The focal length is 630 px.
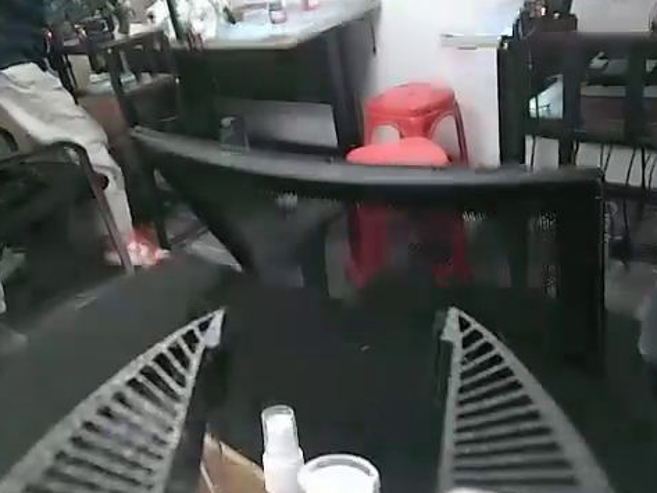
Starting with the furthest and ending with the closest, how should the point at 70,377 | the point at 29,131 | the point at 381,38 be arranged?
the point at 381,38 → the point at 29,131 → the point at 70,377

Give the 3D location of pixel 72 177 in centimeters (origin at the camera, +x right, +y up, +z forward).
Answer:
(-81.0, 22.0, 194.7)

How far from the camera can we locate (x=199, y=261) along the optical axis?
78.6 cm

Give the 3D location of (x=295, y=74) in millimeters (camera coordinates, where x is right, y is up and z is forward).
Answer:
(-125, 649, 2340)

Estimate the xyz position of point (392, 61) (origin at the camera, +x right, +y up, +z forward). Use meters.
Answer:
(0.238, 0.690, 2.341)

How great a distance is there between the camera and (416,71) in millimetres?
2303

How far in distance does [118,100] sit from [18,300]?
28.77 inches

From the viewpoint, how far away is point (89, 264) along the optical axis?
6.875 feet

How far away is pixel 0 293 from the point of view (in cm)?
175.7

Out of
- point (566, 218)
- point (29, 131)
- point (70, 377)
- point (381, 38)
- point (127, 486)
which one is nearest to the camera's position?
point (127, 486)

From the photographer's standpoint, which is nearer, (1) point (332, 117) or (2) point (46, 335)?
(2) point (46, 335)

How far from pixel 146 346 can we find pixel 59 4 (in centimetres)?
171.4

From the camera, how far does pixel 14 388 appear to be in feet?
2.060

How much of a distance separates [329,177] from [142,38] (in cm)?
187.5

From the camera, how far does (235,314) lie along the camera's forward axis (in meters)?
0.690

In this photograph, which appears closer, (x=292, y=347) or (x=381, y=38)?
(x=292, y=347)

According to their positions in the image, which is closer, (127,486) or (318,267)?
(127,486)

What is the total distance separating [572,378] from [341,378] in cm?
19.6

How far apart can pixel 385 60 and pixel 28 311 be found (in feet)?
4.993

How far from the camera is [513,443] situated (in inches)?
3.69

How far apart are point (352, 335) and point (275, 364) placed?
81 millimetres

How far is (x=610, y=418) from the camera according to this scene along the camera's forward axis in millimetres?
508

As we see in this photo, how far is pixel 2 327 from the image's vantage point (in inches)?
70.43
